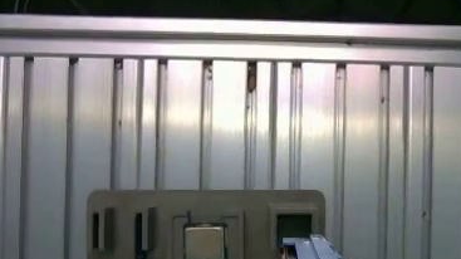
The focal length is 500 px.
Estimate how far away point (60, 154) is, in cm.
44.0
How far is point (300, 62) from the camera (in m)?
0.447
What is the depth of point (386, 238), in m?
0.446
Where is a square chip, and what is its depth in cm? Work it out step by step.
Pixel: (204, 247)
Endpoints: (185, 245), (225, 245)
Size in the image = 225 - 185 = 40 px
Actual size ≈ 3.4 cm
Depth = focal length · actual size / size in the image = 500 · 3.4 / 40 = 42.5 cm
